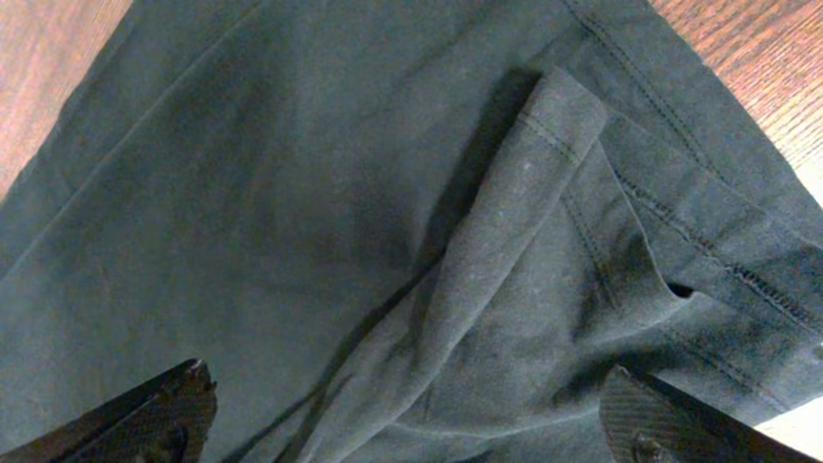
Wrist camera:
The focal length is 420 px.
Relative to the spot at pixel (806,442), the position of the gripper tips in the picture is higher.
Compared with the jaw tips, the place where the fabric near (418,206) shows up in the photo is higher.
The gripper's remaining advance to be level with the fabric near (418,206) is 13 centimeters.
